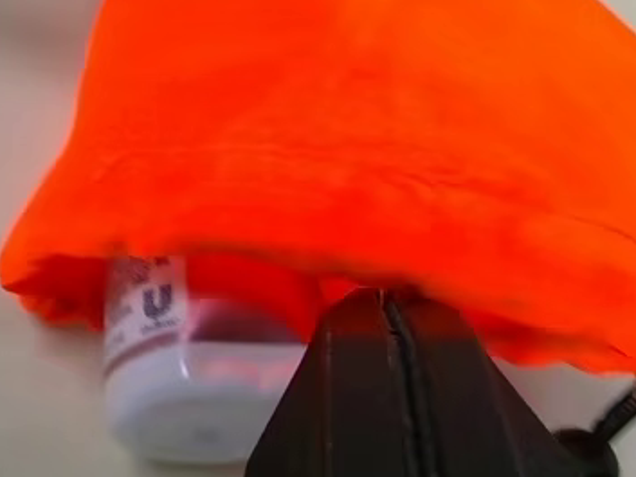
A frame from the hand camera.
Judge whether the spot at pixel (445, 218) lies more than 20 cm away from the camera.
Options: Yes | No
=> No
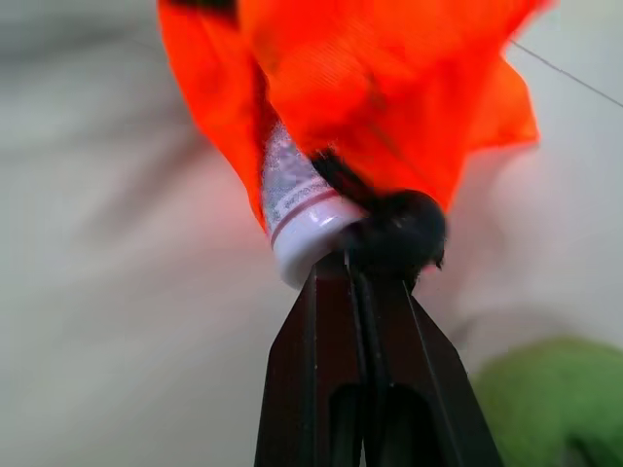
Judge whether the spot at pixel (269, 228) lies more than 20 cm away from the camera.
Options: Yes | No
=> No
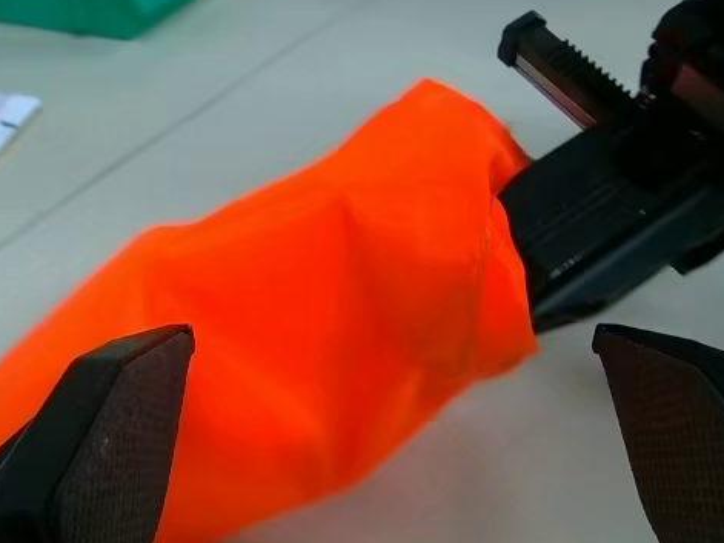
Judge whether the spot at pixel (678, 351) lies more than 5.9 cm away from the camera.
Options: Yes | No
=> Yes
